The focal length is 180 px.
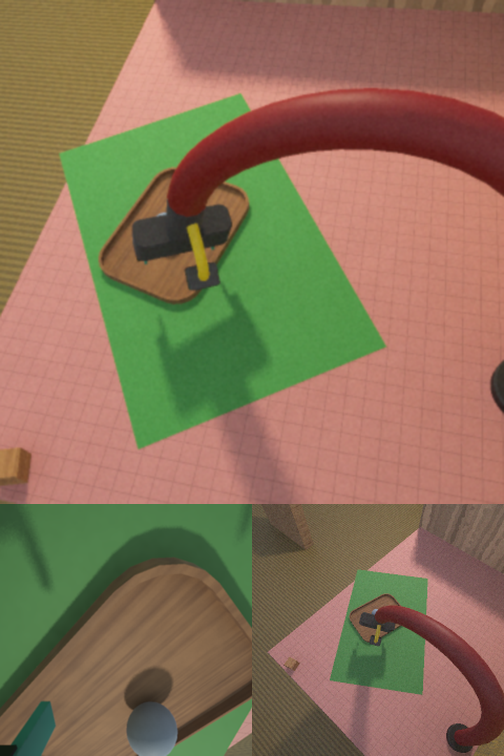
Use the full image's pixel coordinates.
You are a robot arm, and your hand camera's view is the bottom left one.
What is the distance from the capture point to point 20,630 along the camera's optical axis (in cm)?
10.8

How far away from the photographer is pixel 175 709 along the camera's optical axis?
0.18 metres

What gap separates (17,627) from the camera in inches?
4.19

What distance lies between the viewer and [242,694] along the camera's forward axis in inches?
6.96

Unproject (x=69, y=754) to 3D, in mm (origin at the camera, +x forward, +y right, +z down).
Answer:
(199, -60, 136)

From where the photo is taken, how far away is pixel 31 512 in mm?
77

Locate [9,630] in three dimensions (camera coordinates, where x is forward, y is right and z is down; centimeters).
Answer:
(10.7, -6.5, 0.0)

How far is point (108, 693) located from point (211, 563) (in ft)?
0.40

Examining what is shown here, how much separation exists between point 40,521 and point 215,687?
0.604ft

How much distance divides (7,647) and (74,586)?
2.24 inches

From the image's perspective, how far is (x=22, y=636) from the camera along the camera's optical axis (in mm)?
110

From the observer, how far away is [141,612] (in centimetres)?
10.9

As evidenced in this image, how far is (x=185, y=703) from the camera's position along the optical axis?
17.7 cm

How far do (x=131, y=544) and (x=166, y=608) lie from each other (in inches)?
1.68

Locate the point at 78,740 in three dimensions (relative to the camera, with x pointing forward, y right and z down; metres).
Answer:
(0.184, -0.048, 0.112)

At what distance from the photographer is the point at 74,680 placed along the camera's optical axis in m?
0.13
